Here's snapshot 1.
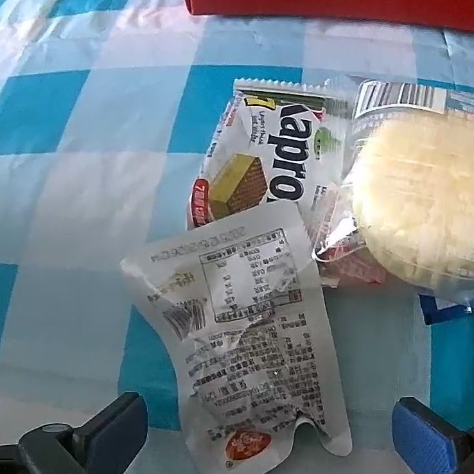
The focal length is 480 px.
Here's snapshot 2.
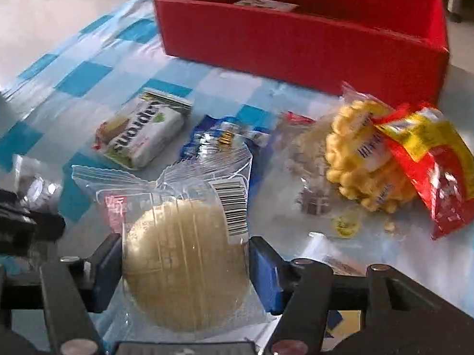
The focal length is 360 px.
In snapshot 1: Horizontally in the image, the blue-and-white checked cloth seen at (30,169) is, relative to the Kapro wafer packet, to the left.
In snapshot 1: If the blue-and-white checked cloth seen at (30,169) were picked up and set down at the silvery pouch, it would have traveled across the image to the right.
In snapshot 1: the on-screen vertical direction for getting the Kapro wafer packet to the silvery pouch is down
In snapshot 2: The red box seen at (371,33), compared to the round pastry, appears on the right side in the image.
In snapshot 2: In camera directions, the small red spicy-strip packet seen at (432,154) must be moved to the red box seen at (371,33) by 9 mm to the left, 94 mm up and 55 mm forward.
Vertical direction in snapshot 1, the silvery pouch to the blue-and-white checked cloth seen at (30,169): up.
